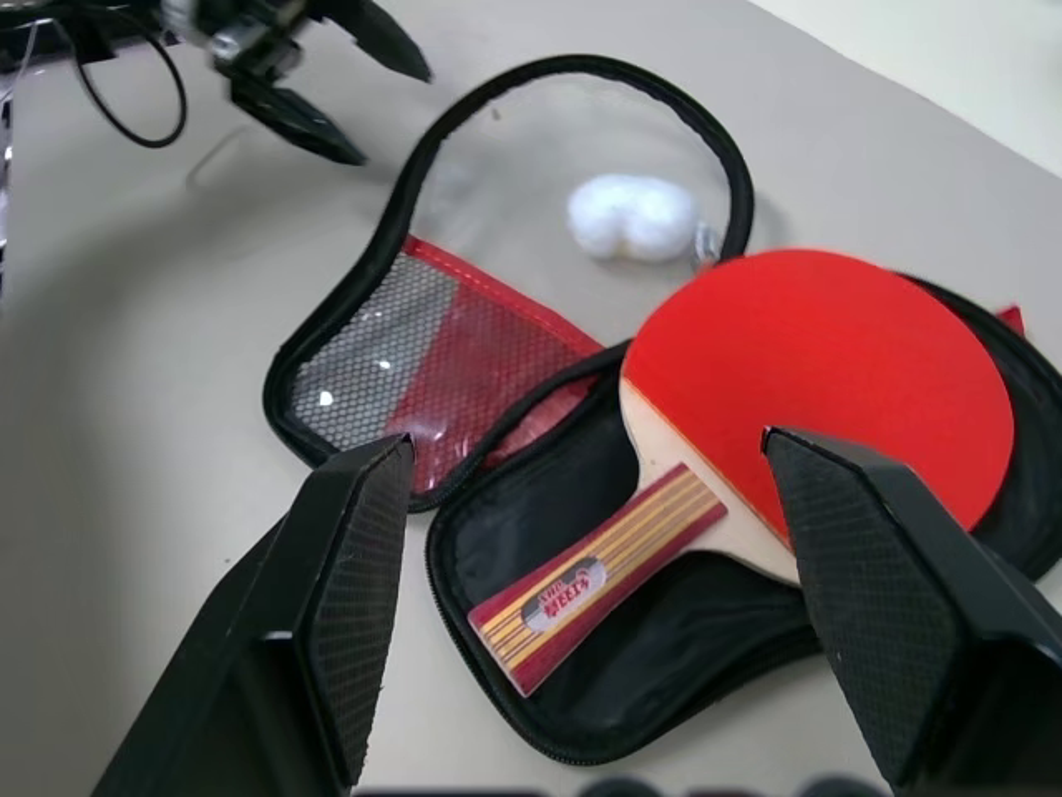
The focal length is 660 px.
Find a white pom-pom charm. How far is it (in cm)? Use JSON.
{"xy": [633, 216], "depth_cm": 31.5}
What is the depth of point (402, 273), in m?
0.323
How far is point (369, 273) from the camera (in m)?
0.316
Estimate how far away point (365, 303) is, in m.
0.316
